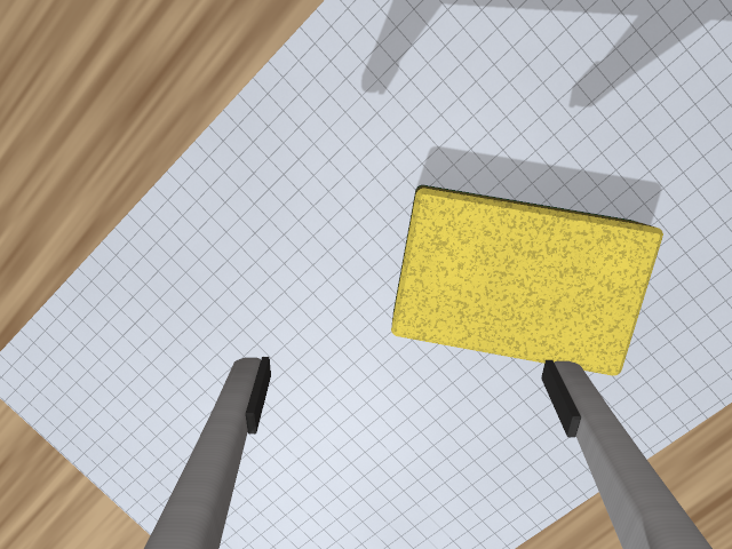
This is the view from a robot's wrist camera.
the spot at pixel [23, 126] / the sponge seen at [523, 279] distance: 8.6 inches
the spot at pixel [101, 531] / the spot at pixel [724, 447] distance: 11.9 inches
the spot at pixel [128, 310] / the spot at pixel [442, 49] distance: 6.9 inches
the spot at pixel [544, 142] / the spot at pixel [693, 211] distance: 2.6 inches
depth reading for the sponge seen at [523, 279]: 7.5 inches
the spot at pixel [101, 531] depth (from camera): 10.4 inches
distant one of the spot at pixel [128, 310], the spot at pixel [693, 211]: The spot at pixel [128, 310]
